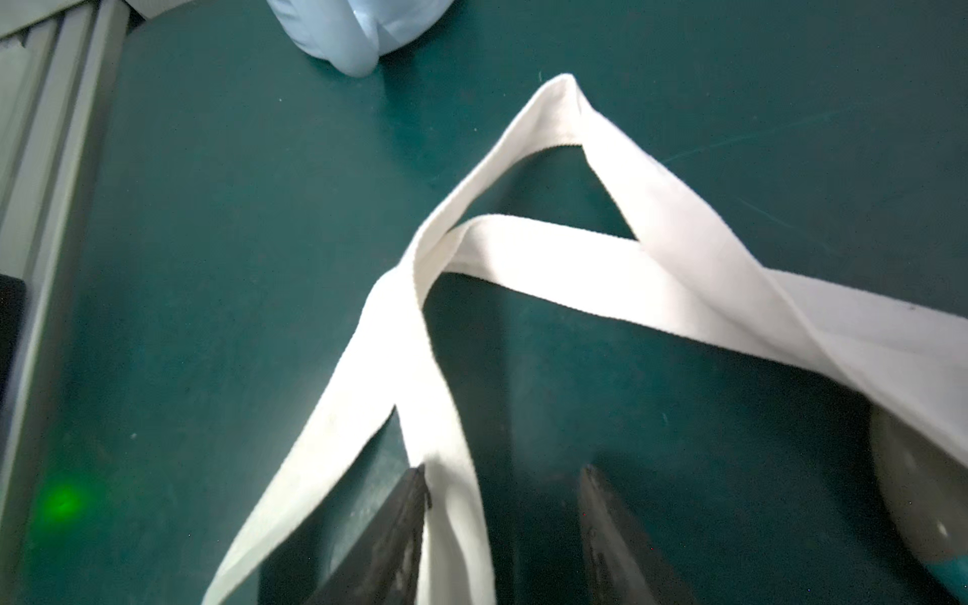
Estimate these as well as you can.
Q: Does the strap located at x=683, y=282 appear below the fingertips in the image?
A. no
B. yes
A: A.
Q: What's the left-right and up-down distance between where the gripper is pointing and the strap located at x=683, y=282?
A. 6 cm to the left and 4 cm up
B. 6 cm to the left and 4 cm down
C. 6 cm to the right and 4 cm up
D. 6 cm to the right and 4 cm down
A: C.
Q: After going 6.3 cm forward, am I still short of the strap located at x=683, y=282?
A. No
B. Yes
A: A.
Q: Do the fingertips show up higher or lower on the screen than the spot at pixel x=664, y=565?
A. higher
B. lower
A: A.
